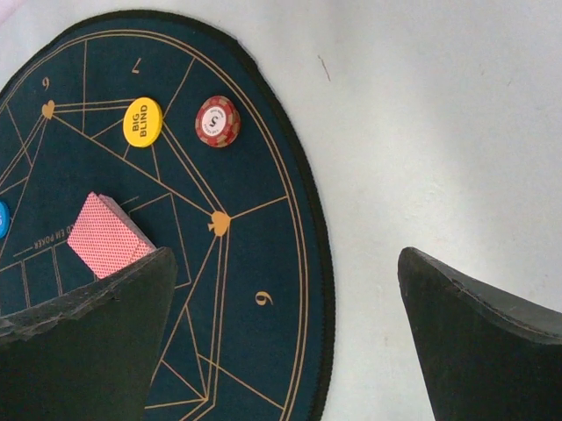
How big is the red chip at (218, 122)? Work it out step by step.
Real span ≈ 4.2 cm
Edges: (208, 143), (230, 100)
Span in pixels = √((230 − 208)² + (143 − 100)²) = 48 px
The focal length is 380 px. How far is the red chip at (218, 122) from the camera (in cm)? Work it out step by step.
Distance from the camera = focal length × real span ÷ span in pixels = 380 × 4.2 ÷ 48 = 33.2 cm
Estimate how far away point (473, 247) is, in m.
0.25
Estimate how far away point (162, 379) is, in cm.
35.4
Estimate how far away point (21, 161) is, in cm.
47.6
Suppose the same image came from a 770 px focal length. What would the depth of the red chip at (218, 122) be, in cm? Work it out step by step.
Distance from the camera = focal length × real span ÷ span in pixels = 770 × 4.2 ÷ 48 = 67.4 cm
